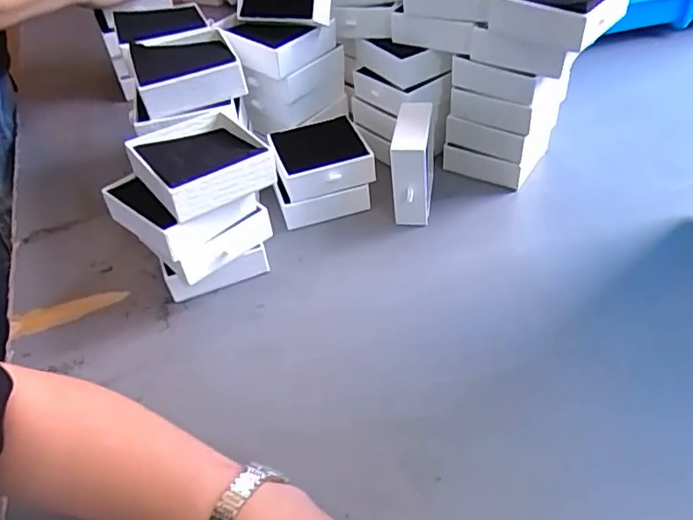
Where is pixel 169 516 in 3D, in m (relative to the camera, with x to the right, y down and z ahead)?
(-0.092, 0.134, 0.294)

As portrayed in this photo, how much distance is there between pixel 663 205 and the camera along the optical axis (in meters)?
0.56

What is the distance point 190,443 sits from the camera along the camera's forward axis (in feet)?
1.07

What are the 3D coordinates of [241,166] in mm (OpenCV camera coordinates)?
(-80, -72, 434)

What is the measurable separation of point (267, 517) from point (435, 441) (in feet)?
0.46

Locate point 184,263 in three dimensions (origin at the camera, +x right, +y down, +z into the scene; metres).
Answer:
(-0.130, 0.002, 0.455)

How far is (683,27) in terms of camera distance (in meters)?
0.82

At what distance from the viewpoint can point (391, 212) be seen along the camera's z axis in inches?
22.60

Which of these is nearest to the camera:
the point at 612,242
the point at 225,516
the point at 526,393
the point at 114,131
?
the point at 225,516

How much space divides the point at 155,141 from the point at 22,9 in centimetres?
25.4

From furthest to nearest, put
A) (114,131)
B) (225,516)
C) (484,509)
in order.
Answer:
(114,131) > (484,509) > (225,516)

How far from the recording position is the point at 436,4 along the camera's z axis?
1.708 feet

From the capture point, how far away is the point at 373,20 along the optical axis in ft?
1.88

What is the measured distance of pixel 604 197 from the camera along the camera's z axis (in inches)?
22.14

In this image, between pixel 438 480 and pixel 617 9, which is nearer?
pixel 438 480

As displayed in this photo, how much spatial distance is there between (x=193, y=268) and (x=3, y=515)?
21.0 cm

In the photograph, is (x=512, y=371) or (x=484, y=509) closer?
(x=484, y=509)

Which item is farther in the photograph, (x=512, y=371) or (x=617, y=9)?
(x=617, y=9)

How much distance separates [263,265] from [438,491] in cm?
25.5

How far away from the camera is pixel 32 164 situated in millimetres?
731

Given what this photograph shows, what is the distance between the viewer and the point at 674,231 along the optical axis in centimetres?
51.5

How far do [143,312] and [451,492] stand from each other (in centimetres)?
30.3

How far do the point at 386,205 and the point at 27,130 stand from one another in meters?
0.55
